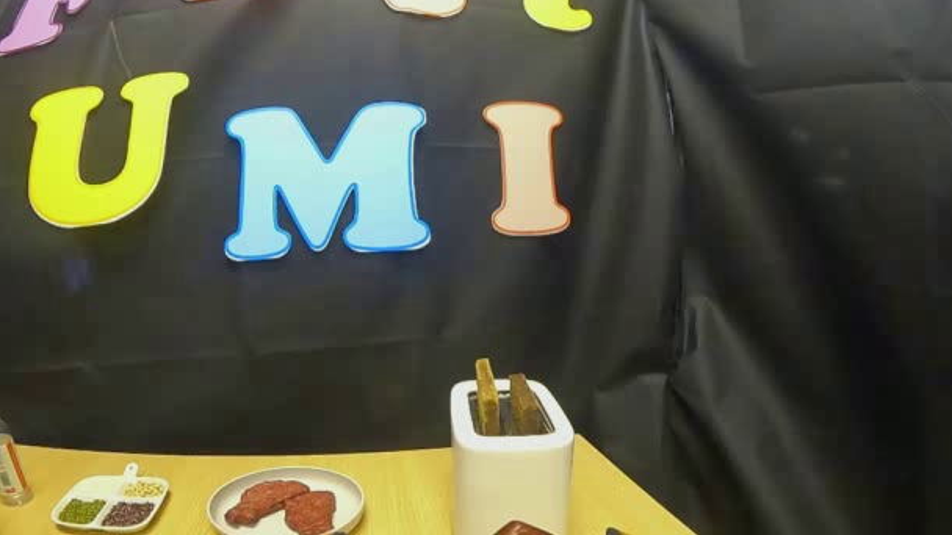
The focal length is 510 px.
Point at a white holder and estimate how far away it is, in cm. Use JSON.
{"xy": [512, 468], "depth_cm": 47.1}
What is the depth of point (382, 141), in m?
0.84
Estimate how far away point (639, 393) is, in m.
1.01
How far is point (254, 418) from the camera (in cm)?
82.4
